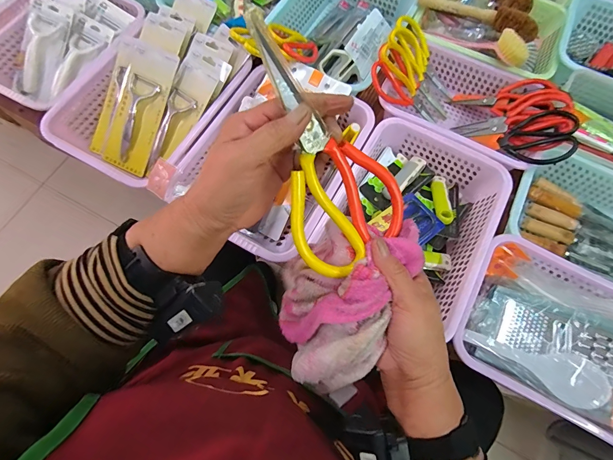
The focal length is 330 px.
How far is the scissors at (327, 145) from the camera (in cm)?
26.0
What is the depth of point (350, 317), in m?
0.258
